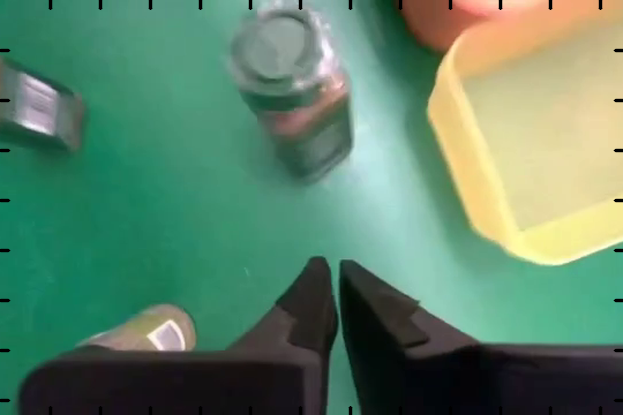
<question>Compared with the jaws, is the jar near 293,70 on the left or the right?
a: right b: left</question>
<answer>b: left</answer>
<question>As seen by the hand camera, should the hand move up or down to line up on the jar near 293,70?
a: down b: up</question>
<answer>b: up</answer>
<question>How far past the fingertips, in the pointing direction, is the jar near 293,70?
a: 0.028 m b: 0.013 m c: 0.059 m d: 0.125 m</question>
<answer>c: 0.059 m</answer>
